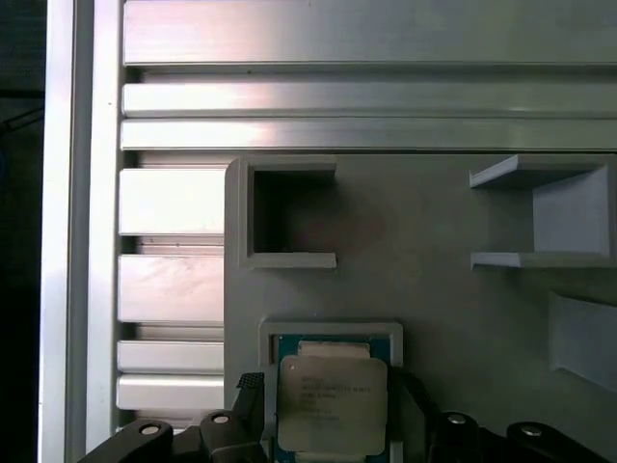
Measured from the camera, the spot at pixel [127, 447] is 4 in away.
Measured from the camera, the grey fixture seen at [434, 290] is 7 in away.
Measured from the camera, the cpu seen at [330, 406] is 6 in away.
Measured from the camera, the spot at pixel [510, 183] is 6 in away.
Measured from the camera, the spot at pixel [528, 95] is 7 in away.
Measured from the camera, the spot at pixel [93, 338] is 7 in away.
